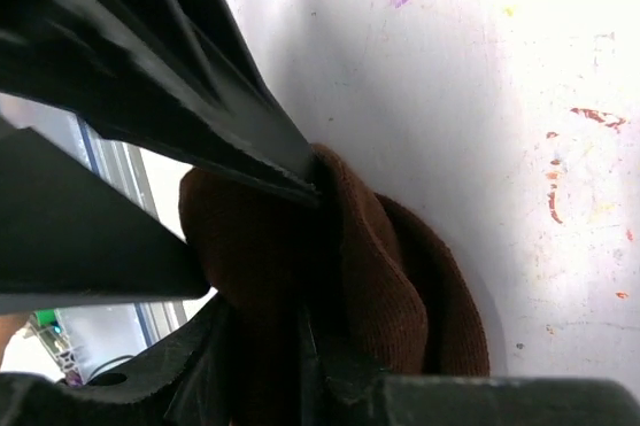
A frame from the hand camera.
> left/right distance from the fingertips to the dark brown sock located at x=390, y=301
Use cm. Roughly is fine.
Right: 3 cm.
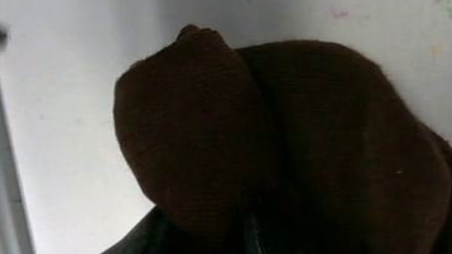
> left/right distance from the fingertips to the rolled dark brown sock located at x=320, y=153
Use cm. Roughly is fine.
Right: 3 cm.
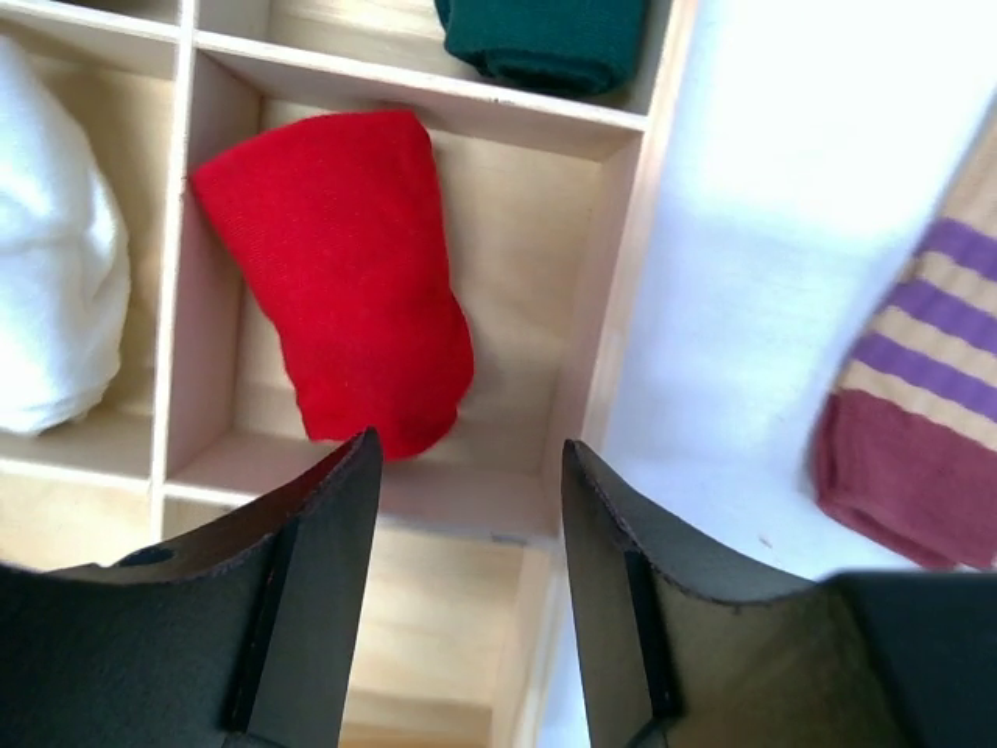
> left/right distance from the fingertips to the red rolled sock located at x=345, y=281
Use cm. Roughly is fine.
Left: 3 cm.
